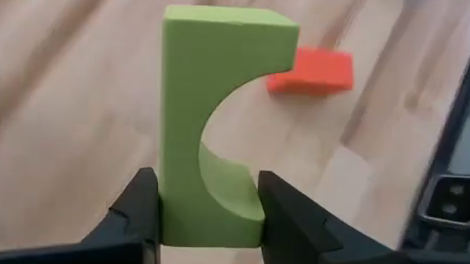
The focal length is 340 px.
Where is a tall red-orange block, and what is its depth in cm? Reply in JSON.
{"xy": [319, 76], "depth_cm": 26.2}
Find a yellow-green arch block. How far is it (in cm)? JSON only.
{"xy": [229, 45], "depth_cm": 7.0}
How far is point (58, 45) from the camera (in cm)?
24.1
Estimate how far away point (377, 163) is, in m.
0.30
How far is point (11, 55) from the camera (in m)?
0.23
